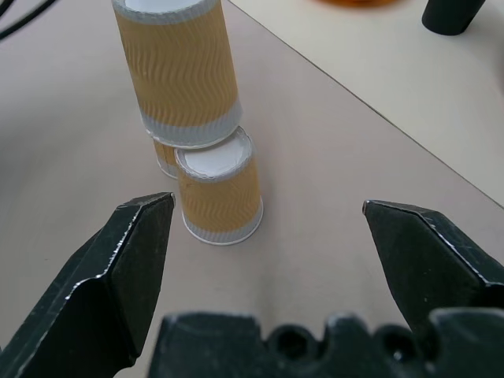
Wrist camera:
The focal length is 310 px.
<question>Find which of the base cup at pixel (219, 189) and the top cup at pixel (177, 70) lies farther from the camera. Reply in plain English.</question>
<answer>Looks like the base cup.</answer>
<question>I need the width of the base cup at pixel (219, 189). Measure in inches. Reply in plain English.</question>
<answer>I'd say 2.3 inches.</answer>
